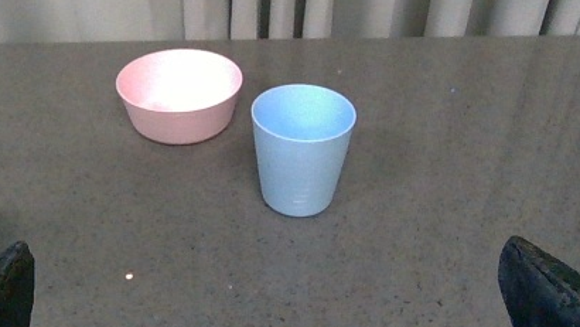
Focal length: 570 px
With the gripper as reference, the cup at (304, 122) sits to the right.
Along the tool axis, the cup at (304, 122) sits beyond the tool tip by 321 mm.
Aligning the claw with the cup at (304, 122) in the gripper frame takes 61 mm right and 154 mm down.
